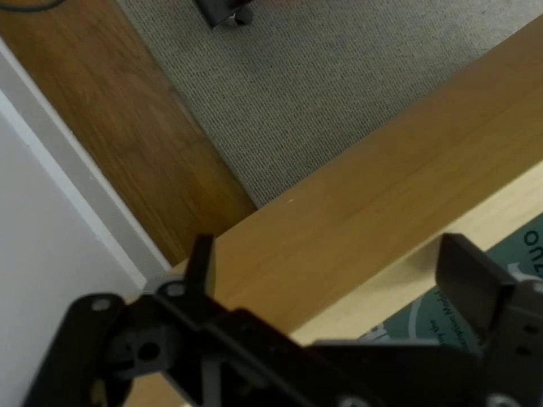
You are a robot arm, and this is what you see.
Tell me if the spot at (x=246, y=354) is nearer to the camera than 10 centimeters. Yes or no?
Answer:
Yes.
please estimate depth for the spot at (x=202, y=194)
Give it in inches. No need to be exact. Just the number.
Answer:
34
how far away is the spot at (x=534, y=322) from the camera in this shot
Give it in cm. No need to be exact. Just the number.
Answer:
10
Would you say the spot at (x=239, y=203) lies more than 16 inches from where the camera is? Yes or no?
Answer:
Yes.
